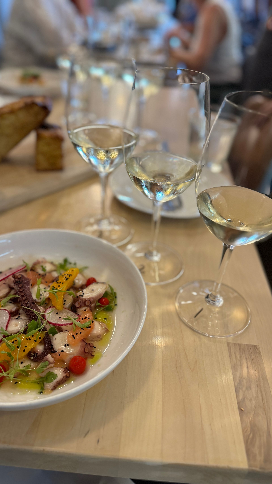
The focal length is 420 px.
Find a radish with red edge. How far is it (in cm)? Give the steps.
Pixel: (59, 316)
Edges: (44, 314), (78, 318)
Span in the image = √((78 - 44)² + (318 - 314)²) = 34 px
Real span ≈ 2.8 cm
Distance from the camera = focal length · real span / span in the image = 420 · 2.8 / 34 = 34.6 cm
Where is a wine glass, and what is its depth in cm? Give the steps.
Pixel: (163, 154)
Edges: (152, 284), (169, 67)
Span in the image = √((169 - 152)² + (284 - 67)²) = 218 px
Real span ≈ 23.3 cm
Distance from the camera = focal length · real span / span in the image = 420 · 23.3 / 218 = 44.9 cm
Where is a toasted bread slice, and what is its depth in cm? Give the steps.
Pixel: (49, 147)
Edges: (49, 124), (49, 169)
Span in the image = 169 - 124 = 45 px
Real span ≈ 6.2 cm
Distance from the camera = focal length · real span / span in the image = 420 · 6.2 / 45 = 57.9 cm
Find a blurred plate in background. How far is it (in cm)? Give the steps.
Pixel: (146, 204)
Edges: (112, 191), (230, 184)
Span in the image = √((230 - 112)² + (191 - 184)²) = 118 px
Real span ≈ 15.0 cm
Distance from the camera = focal length · real span / span in the image = 420 · 15.0 / 118 = 53.4 cm
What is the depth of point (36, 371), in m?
0.312
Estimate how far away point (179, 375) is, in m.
0.335
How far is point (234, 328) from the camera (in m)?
0.374
